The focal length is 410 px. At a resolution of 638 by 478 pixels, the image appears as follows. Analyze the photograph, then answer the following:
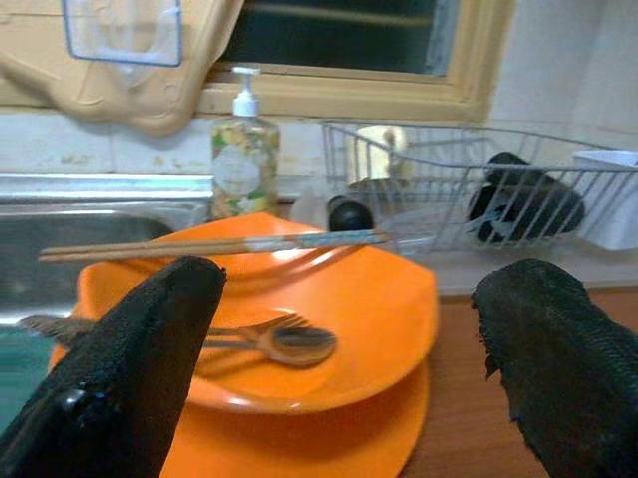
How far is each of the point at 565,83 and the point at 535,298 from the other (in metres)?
0.741

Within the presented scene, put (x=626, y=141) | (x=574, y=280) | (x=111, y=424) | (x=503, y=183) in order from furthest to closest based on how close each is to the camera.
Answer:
1. (x=626, y=141)
2. (x=503, y=183)
3. (x=574, y=280)
4. (x=111, y=424)

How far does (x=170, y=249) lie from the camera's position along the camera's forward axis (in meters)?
0.256

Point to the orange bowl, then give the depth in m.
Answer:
(329,310), 0.296 m

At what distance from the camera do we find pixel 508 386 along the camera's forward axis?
0.277ft

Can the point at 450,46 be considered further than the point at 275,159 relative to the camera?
Yes

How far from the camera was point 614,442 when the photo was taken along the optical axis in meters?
0.059

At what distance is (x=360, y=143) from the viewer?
535mm

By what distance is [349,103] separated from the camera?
2.030 feet

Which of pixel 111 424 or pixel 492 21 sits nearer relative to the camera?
pixel 111 424

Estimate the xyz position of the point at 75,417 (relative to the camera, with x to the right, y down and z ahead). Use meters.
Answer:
(-0.033, 0.025, 0.054)

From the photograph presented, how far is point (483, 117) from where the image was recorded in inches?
26.19

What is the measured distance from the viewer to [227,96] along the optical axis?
1.912ft

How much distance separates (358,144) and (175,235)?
0.315 meters

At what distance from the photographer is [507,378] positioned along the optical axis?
0.279ft

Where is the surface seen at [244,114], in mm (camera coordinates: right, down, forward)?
(-86, -142, 474)

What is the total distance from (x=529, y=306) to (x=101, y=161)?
0.622 metres

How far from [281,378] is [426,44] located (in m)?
0.631
